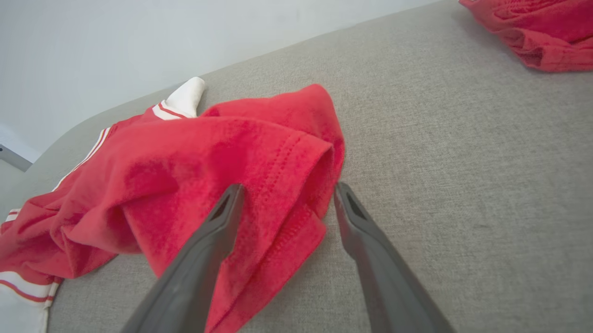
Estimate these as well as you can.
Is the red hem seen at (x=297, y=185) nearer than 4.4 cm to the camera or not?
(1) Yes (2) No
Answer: 2
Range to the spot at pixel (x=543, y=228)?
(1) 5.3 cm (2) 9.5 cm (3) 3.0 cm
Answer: 2
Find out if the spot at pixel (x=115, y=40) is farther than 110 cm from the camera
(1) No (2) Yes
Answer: 1
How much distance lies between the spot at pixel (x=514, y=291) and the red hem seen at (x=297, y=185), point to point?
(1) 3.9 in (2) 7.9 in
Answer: 1
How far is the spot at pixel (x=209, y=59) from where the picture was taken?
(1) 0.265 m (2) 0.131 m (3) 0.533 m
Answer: 3
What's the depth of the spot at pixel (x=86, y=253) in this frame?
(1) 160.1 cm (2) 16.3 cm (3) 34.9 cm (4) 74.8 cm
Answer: 2
